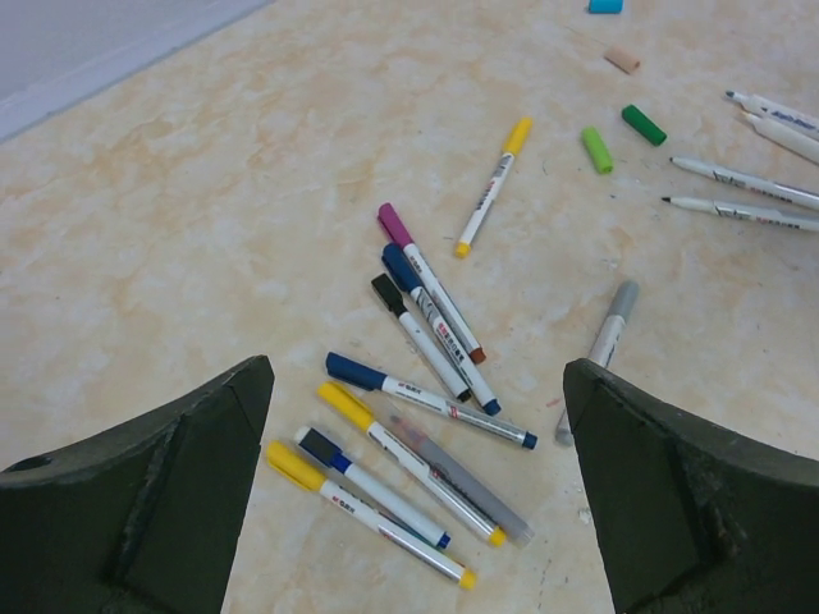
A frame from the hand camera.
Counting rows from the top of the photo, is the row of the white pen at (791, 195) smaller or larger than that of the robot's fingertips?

smaller

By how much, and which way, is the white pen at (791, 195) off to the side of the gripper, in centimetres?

right: 27.6 centimetres

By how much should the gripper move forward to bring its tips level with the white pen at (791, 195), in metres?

0.222 metres

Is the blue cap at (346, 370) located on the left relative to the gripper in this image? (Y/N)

Y

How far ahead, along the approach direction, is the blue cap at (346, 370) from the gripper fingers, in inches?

3.7 inches

